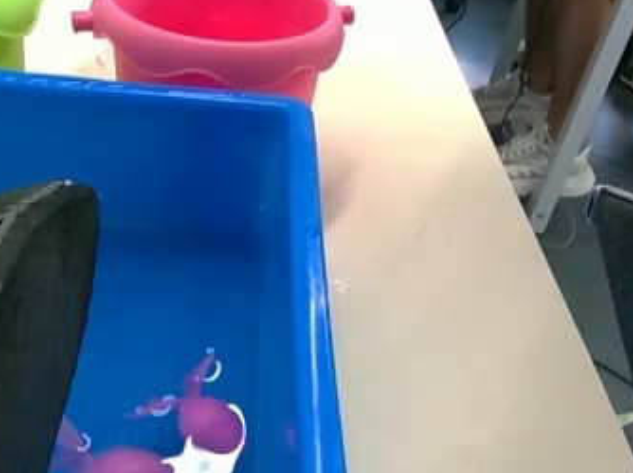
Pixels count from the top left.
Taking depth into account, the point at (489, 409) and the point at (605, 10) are 1.231 m apart.
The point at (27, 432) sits 0.070 m from the camera.
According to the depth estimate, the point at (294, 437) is 0.186 m from the camera.
